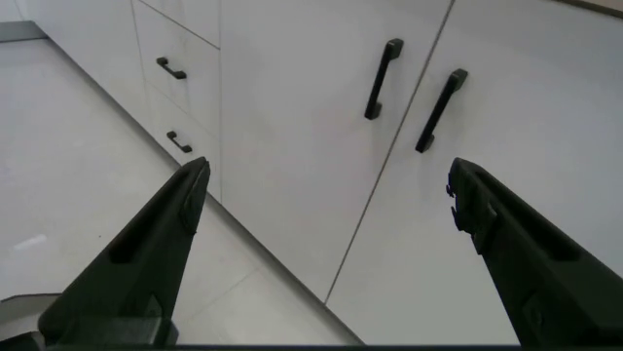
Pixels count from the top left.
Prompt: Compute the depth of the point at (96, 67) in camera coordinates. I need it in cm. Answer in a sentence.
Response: The depth is 114.5cm.

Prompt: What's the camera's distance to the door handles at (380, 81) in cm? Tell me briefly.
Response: 37.2cm, roughly.

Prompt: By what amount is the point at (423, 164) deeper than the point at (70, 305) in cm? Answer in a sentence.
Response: Depth difference is 33.0cm.

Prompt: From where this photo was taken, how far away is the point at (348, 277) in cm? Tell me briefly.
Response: 60.1cm.

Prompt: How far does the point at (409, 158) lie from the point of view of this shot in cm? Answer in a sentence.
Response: It's 40.5cm away.

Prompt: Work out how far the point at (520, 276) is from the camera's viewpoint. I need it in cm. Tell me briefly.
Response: Roughly 7.9cm.

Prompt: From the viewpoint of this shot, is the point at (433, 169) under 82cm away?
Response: yes

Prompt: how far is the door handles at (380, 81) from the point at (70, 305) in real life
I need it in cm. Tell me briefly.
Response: Roughly 36.3cm in a straight line.

